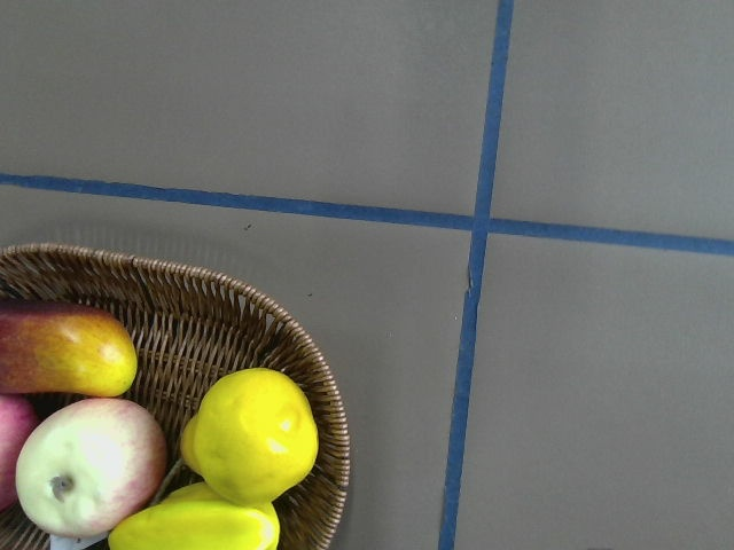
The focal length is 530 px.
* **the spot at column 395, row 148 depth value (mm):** 363
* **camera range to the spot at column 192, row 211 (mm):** 376
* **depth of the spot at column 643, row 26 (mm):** 349
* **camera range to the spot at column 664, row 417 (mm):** 341
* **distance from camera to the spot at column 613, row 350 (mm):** 345
